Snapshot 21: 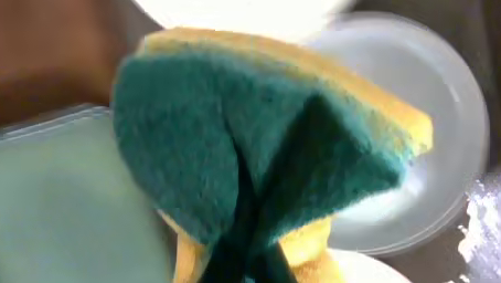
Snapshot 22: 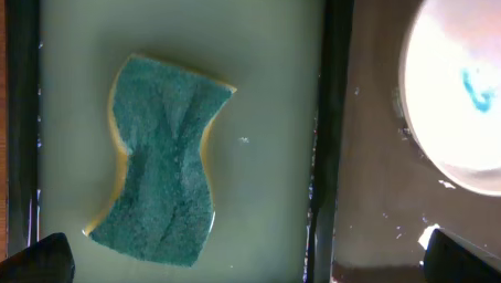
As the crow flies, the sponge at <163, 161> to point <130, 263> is 3.0 inches.
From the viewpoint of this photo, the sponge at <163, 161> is 8.7 inches away.
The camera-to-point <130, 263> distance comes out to 9.6 inches.
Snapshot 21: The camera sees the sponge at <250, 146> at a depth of 3.6 inches.
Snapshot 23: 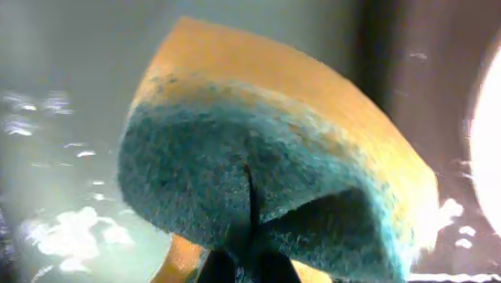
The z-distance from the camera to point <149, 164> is 3.7 inches.
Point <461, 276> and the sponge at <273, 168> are 7.5 inches apart.
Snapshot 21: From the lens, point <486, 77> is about 10.9 inches away.
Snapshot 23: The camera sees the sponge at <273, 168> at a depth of 3.5 inches.
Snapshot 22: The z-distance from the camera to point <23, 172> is 8.3 inches.
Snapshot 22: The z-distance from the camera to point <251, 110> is 9.6 inches.
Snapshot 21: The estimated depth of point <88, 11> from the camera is 10.7 inches.
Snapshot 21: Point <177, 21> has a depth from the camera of 10.7 inches.
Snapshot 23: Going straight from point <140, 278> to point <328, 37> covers 6.5 inches.
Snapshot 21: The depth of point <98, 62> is 11.0 inches.
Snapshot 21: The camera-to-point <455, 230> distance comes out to 11.9 inches.
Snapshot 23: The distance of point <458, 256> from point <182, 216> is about 7.4 inches.
